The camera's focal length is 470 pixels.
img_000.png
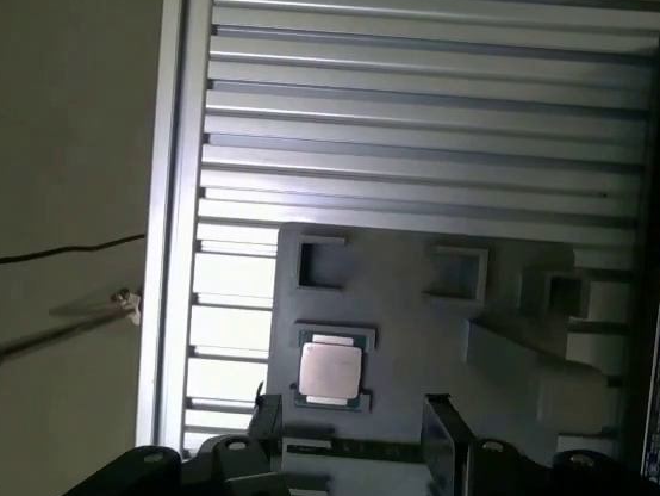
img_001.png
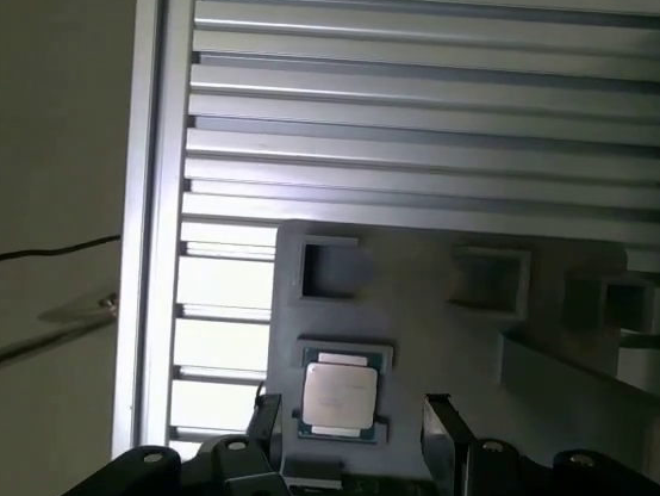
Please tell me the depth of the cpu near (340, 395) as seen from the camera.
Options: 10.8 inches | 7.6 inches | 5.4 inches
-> 10.8 inches
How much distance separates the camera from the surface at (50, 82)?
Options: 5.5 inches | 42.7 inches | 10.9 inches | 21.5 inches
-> 42.7 inches
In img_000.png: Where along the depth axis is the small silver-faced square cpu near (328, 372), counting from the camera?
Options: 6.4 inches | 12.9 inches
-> 12.9 inches
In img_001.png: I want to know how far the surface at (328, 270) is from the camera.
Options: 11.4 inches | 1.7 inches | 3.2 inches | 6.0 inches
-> 11.4 inches
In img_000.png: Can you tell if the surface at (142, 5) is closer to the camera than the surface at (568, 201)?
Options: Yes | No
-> No
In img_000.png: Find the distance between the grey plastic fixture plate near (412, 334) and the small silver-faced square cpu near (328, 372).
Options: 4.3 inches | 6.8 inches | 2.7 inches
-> 2.7 inches
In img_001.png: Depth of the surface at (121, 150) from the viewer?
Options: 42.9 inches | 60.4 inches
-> 42.9 inches
